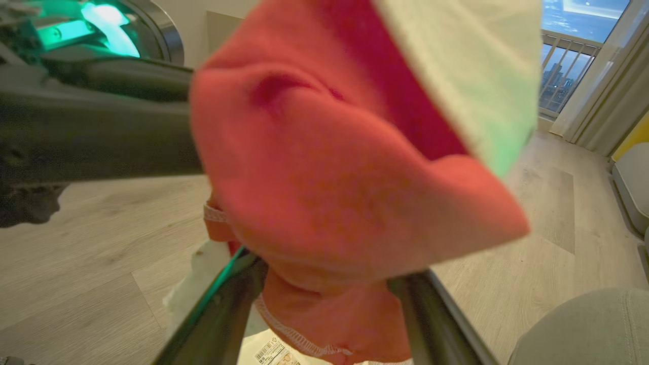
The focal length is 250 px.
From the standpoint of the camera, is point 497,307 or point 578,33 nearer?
point 497,307

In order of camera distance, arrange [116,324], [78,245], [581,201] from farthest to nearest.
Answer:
[581,201], [78,245], [116,324]

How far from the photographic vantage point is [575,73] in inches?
105.03

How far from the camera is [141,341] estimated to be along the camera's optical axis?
1.697 feet

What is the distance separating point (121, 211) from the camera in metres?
0.782

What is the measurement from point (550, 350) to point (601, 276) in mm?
862

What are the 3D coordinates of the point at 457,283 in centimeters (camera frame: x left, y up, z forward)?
(-39.4, -29.9, 72.9)

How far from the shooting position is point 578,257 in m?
0.937

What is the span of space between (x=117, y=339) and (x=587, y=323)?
83.5cm

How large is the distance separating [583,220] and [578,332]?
1.255 m

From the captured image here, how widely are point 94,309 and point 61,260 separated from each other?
0.649 ft

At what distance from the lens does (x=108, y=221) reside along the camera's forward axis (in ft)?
2.430

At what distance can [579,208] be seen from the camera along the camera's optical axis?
4.221ft

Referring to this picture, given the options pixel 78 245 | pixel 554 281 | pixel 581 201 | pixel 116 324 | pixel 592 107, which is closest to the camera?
pixel 116 324

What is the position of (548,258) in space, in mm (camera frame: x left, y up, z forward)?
(-835, -284, 902)

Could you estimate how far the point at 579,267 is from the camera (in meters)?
0.882

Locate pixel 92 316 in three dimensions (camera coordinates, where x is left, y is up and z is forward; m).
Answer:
(0.516, -0.300, 0.537)

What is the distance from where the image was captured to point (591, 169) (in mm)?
1925

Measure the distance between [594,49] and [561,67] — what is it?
318mm

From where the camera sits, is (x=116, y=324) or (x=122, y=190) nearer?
(x=116, y=324)

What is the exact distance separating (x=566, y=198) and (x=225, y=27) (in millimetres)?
2041

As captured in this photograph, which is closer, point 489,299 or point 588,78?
point 489,299

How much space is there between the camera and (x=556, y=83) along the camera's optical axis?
278.4cm
